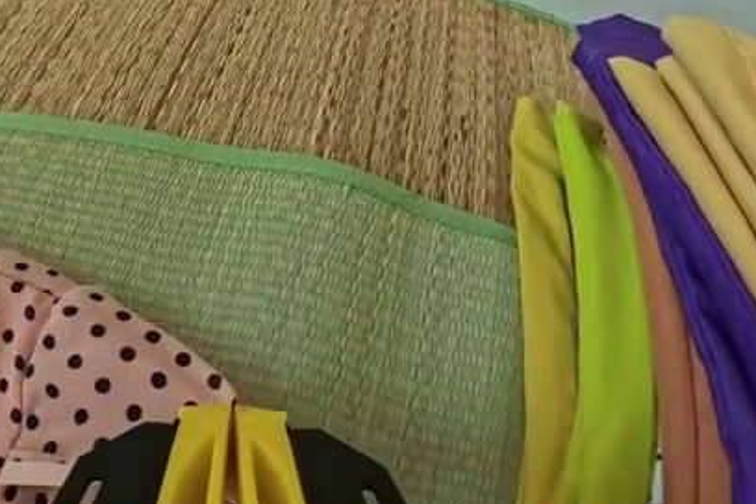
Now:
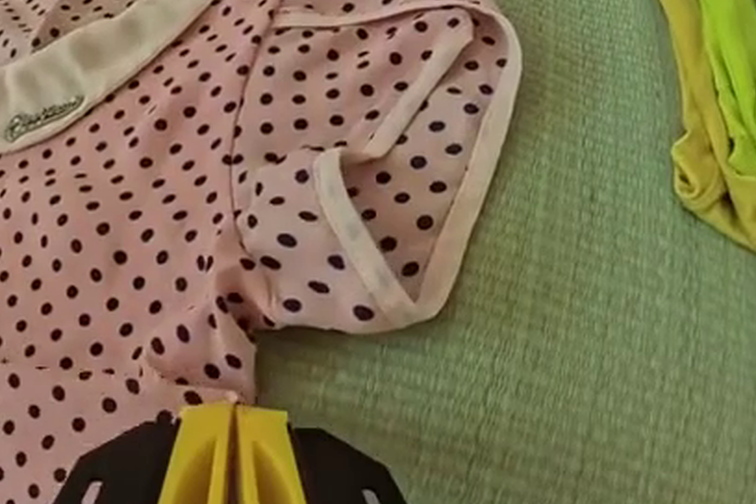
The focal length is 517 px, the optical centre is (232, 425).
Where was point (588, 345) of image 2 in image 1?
out of view
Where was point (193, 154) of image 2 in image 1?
out of view
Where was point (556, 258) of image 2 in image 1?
out of view
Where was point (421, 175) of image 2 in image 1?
out of view
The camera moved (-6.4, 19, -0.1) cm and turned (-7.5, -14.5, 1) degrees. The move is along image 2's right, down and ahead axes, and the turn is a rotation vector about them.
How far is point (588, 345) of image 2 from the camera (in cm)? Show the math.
Same point in image 1: out of view, so can't triangulate
Depth ≈ 16.6 cm
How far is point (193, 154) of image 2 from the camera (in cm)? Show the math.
Same point in image 1: out of view, so can't triangulate
Depth ≈ 21.7 cm
